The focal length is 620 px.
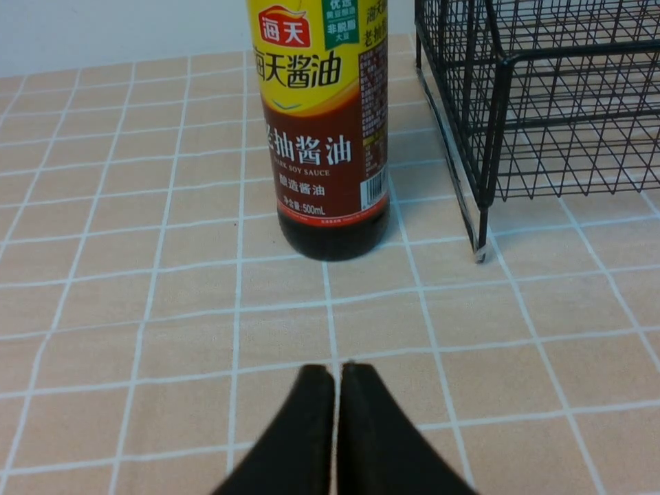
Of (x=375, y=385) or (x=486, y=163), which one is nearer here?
(x=375, y=385)

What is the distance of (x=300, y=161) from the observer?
312 millimetres

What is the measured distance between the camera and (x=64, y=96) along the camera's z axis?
526 millimetres

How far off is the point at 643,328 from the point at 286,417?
0.27 meters

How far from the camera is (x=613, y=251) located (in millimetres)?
350

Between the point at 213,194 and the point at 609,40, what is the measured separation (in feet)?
1.19

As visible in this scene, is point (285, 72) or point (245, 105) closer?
point (285, 72)

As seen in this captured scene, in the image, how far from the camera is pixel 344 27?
0.26 m

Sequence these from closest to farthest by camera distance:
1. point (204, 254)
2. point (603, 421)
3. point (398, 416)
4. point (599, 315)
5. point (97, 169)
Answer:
point (398, 416) < point (603, 421) < point (599, 315) < point (204, 254) < point (97, 169)

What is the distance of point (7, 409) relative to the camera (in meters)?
0.29

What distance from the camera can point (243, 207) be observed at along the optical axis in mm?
399

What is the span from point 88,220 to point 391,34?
33.0 cm

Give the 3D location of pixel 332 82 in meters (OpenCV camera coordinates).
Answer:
(0.001, -0.074, 0.279)

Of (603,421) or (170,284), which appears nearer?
(603,421)

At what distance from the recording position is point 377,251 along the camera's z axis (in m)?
0.36

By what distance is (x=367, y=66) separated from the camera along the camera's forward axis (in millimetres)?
284

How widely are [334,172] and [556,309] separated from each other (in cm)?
13.4

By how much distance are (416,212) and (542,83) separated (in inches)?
6.77

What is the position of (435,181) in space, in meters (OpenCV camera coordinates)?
(0.069, -0.044, 0.410)

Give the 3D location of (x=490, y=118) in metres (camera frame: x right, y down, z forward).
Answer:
(0.072, -0.058, 0.282)

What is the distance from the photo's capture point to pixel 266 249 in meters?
0.37

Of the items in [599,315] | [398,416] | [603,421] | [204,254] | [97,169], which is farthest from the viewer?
[97,169]

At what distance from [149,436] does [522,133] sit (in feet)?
1.04
